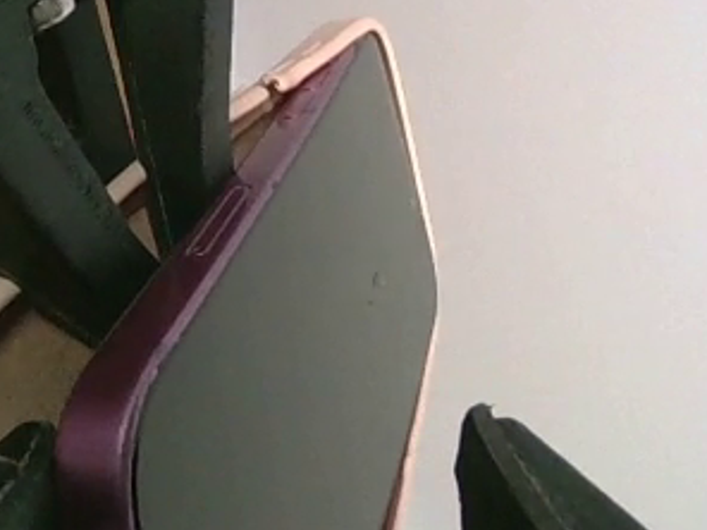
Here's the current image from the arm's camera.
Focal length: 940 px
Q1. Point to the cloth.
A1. I can't see the cloth here.

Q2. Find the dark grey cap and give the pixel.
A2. I can't answer that: there isn't a dark grey cap in the photo.

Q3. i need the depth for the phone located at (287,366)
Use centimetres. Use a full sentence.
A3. In this image, the depth of the phone located at (287,366) is roughly 11.8cm.

